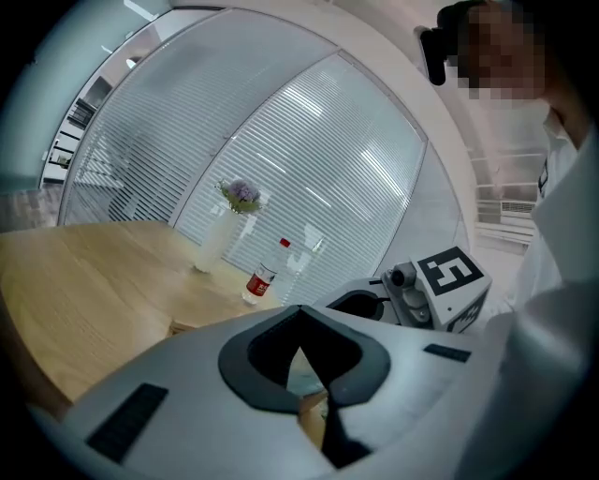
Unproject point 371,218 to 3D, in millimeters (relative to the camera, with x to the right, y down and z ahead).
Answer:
(414, -114, 767)

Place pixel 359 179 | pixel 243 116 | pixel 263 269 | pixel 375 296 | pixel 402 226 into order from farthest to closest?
pixel 402 226, pixel 359 179, pixel 243 116, pixel 263 269, pixel 375 296

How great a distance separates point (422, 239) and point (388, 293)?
1.16 metres

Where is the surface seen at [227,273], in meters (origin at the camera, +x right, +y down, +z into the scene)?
(-0.273, 0.132, 0.494)

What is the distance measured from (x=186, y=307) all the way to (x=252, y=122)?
0.74 metres

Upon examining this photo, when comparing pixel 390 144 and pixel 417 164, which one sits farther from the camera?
pixel 417 164

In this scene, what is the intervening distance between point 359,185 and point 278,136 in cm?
49.1

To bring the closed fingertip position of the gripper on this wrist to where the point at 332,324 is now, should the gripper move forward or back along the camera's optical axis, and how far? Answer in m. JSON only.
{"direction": "back", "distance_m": 0.036}

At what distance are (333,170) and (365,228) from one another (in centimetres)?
36.6

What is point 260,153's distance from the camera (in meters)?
0.56

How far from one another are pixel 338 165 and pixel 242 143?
475 millimetres

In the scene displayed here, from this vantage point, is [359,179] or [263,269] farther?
[359,179]

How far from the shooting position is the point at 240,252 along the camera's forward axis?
0.60 meters

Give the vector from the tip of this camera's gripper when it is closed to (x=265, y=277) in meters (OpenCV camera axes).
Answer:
(-0.109, 0.060, 0.290)

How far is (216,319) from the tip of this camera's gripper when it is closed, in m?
0.27

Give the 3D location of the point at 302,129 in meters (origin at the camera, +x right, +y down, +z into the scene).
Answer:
(0.014, -0.537, 0.597)

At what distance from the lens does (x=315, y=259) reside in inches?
27.71

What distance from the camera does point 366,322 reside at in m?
0.07

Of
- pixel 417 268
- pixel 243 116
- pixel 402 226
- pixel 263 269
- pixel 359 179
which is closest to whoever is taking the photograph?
pixel 417 268

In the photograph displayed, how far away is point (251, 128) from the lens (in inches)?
21.00

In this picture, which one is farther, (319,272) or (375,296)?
(319,272)

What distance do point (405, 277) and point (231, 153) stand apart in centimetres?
71.0

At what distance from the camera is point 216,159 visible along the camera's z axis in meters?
0.51

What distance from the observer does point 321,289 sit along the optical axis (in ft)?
2.42

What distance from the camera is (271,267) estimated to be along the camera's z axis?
405 millimetres

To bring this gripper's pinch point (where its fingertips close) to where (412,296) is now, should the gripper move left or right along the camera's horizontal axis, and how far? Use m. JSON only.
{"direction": "right", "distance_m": 0.105}

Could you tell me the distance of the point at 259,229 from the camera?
0.61 m
